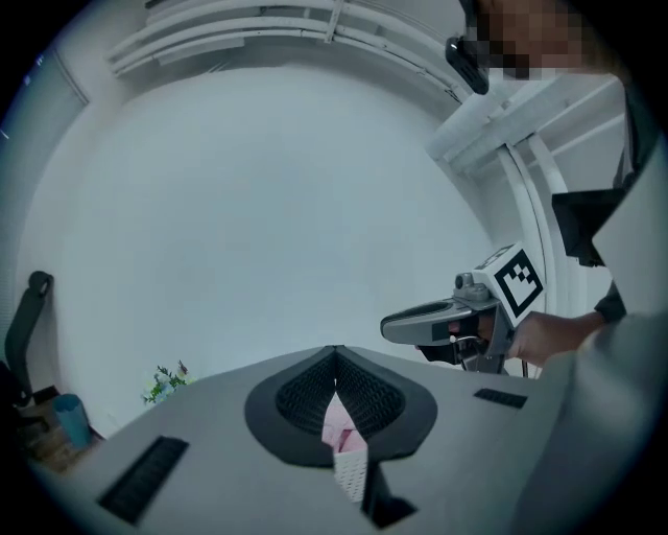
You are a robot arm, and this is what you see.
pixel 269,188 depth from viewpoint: 46.4 cm
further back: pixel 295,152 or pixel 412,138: pixel 412,138
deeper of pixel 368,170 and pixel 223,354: pixel 368,170
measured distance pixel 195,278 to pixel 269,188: 36.2 cm
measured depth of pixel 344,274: 48.1 cm
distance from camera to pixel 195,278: 37.5 cm
